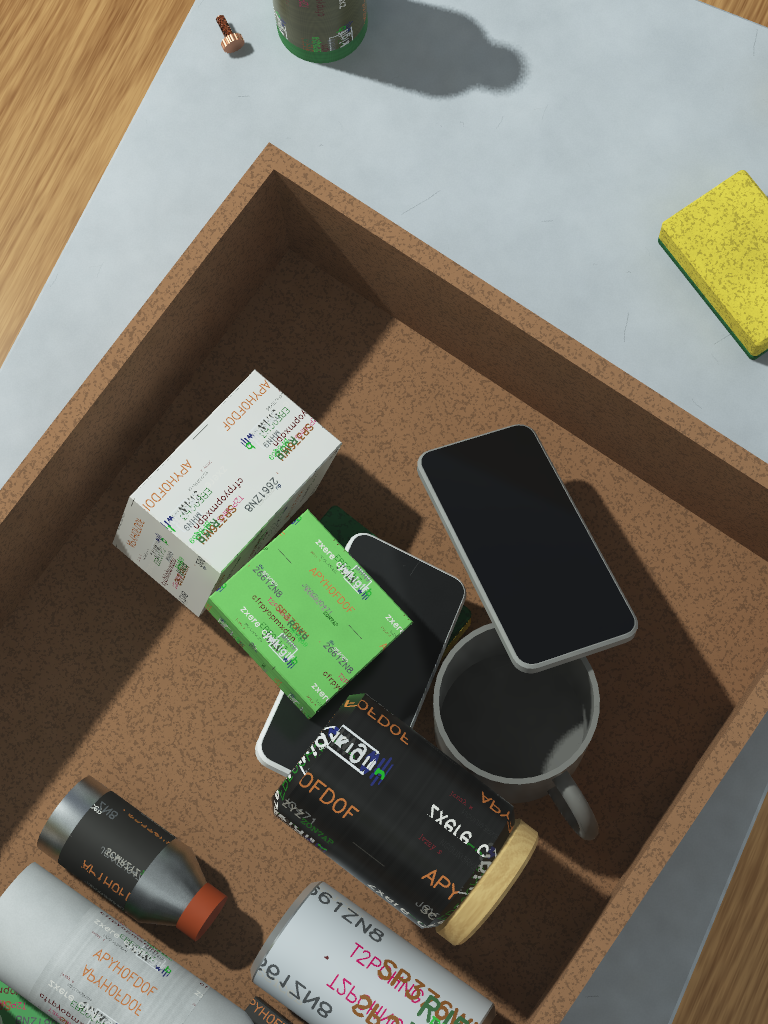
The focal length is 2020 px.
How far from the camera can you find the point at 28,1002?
1101 millimetres

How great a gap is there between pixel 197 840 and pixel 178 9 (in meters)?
1.292

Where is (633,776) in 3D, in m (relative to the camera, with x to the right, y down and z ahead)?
(0.142, 0.151, 1.152)

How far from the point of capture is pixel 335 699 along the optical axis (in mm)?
1094

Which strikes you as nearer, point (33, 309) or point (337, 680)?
point (337, 680)

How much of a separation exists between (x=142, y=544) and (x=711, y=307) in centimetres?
37.4

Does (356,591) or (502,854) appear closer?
(502,854)

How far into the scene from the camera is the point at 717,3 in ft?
7.177

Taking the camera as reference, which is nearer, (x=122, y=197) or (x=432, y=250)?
(x=432, y=250)

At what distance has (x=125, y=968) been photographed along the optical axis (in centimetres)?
104.4

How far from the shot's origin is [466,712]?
116.0 cm

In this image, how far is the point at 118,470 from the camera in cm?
120.3

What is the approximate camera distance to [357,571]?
1082mm

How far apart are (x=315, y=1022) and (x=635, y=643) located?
284 millimetres

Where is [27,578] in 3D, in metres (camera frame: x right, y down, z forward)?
(-0.207, 0.039, 1.173)

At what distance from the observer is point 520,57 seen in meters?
1.271

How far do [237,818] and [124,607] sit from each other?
14.1 cm
